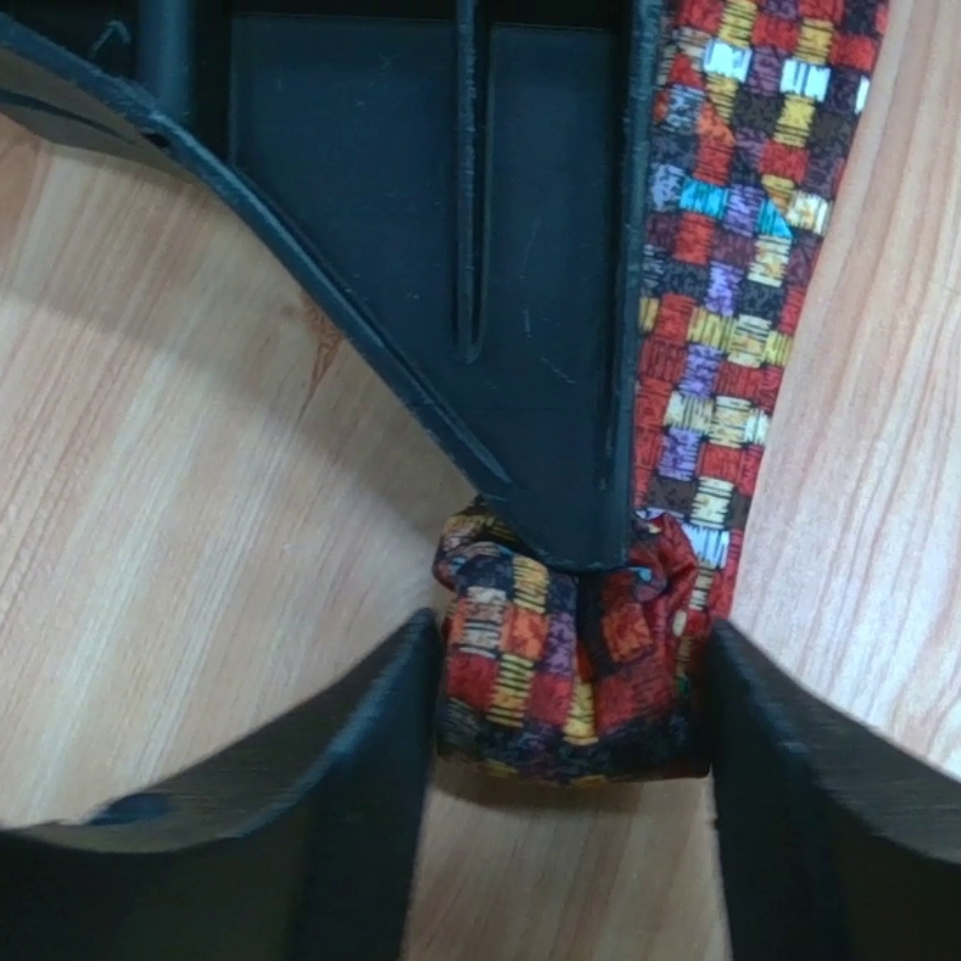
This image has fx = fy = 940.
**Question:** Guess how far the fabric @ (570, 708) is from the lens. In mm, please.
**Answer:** 132

